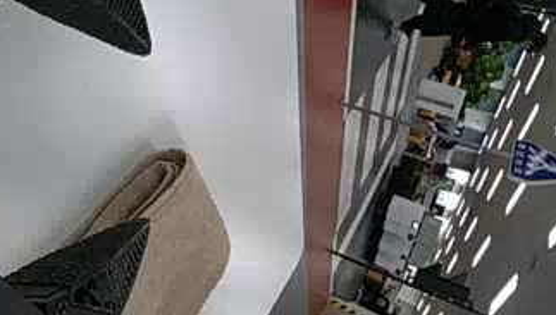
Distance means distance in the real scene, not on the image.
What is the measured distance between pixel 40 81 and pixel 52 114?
0.023 m

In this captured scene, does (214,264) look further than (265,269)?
No

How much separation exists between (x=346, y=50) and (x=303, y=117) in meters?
0.821

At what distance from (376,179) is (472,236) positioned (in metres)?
3.771

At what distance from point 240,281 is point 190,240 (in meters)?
0.288

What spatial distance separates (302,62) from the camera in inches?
98.91

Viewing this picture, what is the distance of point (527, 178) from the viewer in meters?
2.672

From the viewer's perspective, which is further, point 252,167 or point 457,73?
point 457,73

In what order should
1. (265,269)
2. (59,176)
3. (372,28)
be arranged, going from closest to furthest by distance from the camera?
(59,176), (265,269), (372,28)

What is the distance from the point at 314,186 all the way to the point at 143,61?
11.385 ft

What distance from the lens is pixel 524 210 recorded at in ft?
20.415

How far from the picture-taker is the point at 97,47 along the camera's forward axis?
247mm

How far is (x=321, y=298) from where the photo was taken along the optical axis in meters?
5.761

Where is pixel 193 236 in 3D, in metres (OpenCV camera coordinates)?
(-0.079, 0.074, 0.359)

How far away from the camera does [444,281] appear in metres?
4.566

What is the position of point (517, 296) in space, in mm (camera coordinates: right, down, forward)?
(3530, 2059, 5433)

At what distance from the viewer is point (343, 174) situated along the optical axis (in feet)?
14.906

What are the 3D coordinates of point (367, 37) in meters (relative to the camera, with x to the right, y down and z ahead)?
(0.874, -1.176, 3.541)

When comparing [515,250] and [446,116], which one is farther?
[446,116]

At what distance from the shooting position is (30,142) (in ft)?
0.758

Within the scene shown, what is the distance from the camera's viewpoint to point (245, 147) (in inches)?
18.57

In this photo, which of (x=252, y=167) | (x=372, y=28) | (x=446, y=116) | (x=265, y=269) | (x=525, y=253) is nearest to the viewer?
(x=252, y=167)

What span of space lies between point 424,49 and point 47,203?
23.566 ft
